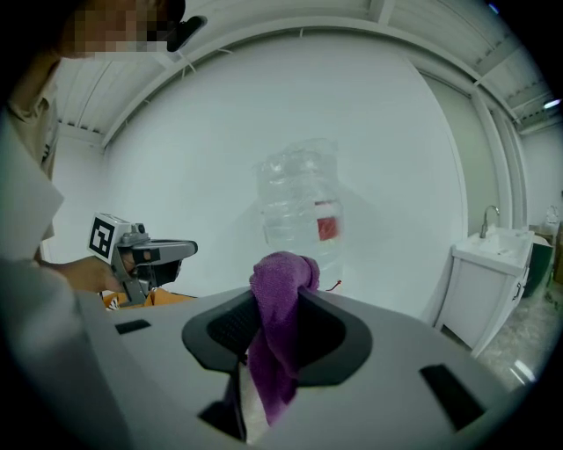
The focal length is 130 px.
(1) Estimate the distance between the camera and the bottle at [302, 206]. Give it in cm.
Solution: 34.3 cm
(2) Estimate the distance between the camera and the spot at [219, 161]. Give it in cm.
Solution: 71.7 cm
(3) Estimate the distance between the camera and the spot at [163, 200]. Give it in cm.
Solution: 80.6 cm
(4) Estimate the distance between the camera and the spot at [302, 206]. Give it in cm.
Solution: 34.3 cm
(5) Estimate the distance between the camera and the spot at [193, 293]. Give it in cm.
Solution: 80.9 cm
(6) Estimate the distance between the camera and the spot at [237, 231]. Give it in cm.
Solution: 72.5 cm
